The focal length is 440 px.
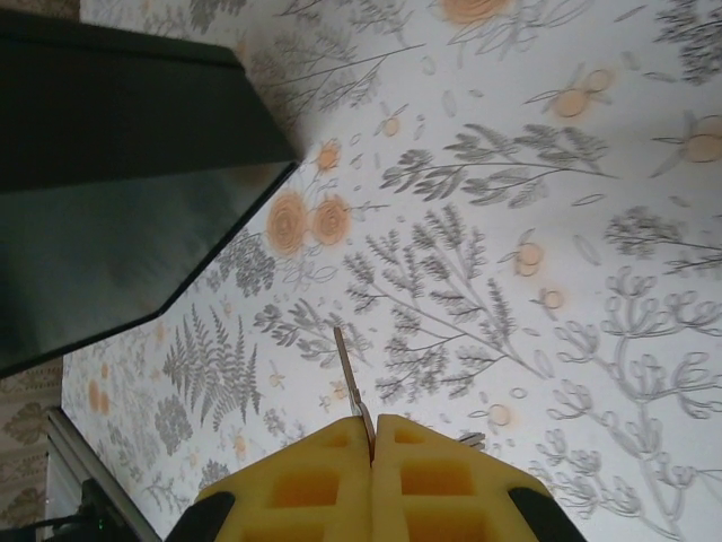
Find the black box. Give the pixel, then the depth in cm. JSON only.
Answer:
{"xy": [112, 191], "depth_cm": 18.8}

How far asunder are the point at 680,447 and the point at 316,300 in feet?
0.610

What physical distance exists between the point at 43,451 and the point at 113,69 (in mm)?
751

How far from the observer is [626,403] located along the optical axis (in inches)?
6.12

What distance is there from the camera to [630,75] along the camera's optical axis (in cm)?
15.5

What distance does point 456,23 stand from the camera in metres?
0.203

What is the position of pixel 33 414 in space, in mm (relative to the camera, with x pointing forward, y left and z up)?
(687, 523, -228)

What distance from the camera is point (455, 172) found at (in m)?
0.203

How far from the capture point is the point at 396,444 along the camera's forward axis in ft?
0.252

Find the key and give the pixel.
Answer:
(352,377)

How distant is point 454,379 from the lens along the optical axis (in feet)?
0.665

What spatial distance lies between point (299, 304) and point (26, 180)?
0.508 feet

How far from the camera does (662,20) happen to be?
149mm

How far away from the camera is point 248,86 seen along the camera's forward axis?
0.268 m

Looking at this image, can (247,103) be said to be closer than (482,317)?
No

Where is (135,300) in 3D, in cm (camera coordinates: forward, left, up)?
(34.1, 17.8, -2.4)

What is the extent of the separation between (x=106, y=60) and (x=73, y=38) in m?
0.014

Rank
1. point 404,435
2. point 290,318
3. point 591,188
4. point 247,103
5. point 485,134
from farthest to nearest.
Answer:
point 290,318 → point 247,103 → point 485,134 → point 591,188 → point 404,435

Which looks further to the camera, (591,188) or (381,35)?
(381,35)
